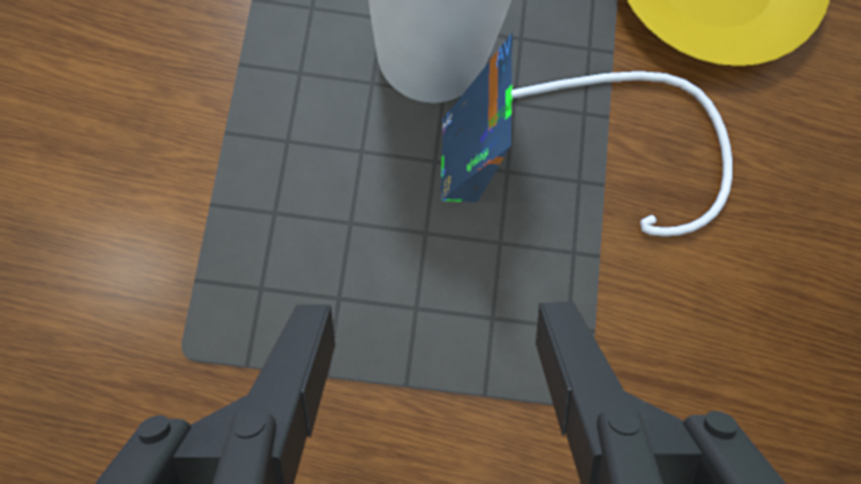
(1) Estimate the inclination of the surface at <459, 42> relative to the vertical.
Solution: 2 deg
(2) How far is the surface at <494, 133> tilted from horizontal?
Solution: 77 deg
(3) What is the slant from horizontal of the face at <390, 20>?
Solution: 88 deg
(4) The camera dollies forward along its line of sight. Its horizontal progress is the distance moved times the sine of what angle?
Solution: 10 deg
